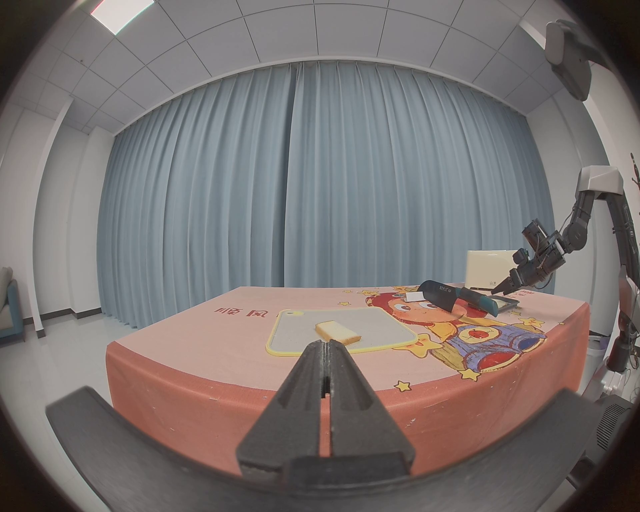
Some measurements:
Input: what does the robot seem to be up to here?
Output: handling items on a table
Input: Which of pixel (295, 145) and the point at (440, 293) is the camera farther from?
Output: pixel (295, 145)
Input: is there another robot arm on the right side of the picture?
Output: yes, there's a robot arm over on the right.
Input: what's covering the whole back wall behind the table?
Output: it's a long blue-grey curtain.
